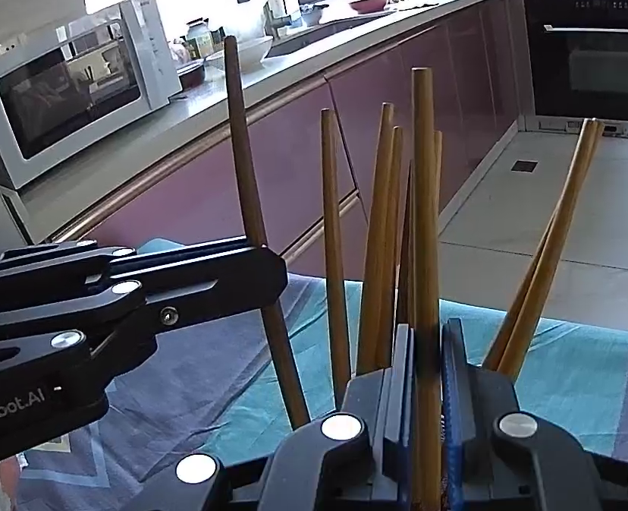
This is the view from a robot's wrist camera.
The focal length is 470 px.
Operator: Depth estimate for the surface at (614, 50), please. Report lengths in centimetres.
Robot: About 157.4cm
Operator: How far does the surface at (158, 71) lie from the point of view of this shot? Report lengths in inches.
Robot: About 35.3in
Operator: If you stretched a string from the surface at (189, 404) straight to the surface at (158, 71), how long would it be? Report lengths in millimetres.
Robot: About 778mm
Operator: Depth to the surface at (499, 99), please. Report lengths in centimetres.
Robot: About 187.6cm
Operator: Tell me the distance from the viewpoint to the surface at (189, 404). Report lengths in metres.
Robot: About 0.341m
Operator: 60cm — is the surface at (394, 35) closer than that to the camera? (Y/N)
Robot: N
